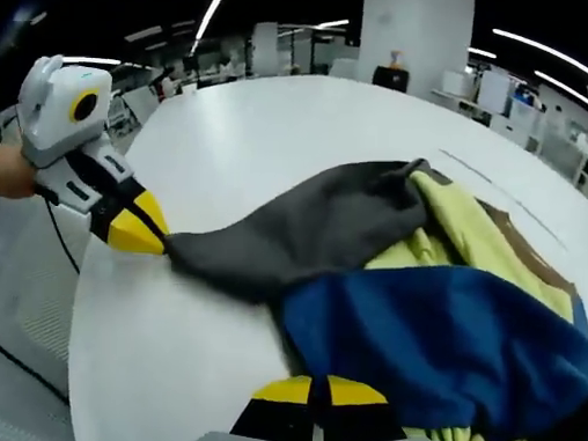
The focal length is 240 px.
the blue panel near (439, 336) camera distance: 0.096 metres
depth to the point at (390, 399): 0.087 metres
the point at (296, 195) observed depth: 0.212 metres
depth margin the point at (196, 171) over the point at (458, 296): 0.224 metres
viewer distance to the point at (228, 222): 0.227 metres
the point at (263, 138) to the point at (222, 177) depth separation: 0.109 metres
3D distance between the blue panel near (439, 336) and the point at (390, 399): 0.040 metres
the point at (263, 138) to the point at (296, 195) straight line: 0.241 metres
